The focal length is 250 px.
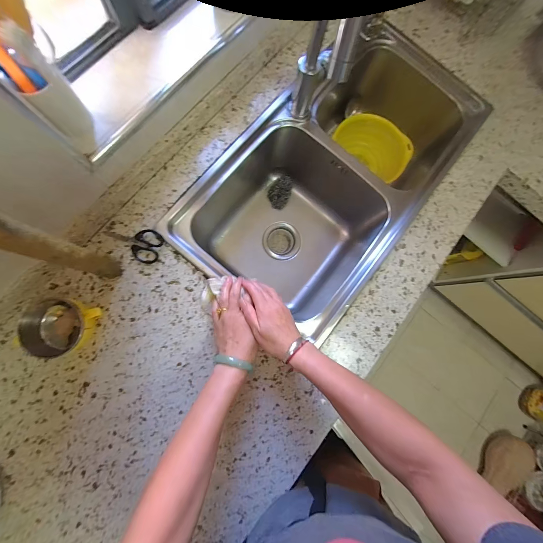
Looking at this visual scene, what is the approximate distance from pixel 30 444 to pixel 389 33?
1128 millimetres

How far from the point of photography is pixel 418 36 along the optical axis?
617 mm

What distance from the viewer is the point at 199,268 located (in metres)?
0.484

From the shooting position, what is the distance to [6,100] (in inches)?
10.50

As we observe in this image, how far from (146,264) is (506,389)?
181.6 cm

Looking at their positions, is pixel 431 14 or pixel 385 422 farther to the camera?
pixel 431 14

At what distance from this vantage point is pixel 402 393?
1.307 meters

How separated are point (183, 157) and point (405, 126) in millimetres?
644

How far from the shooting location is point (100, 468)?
1.406ft

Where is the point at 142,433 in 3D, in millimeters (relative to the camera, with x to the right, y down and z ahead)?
(-228, 287, 441)

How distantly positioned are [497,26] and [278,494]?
1.148 m

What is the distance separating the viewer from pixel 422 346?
132.1 centimetres

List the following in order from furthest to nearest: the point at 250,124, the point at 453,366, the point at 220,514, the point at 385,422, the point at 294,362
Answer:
1. the point at 453,366
2. the point at 250,124
3. the point at 220,514
4. the point at 294,362
5. the point at 385,422

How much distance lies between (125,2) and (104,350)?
0.569 meters

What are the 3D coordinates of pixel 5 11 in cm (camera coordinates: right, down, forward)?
(-24.1, -23.6, 22.6)

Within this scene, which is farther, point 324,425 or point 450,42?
point 450,42

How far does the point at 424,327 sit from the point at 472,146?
1.002 meters

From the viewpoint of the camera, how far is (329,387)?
0.355 meters

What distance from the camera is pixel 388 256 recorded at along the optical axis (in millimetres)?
531

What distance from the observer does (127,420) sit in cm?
44.2

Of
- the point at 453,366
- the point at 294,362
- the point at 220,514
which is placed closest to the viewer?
the point at 294,362

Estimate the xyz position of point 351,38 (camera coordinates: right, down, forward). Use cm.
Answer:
(8.3, -24.1, 25.8)

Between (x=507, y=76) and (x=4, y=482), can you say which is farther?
(x=507, y=76)
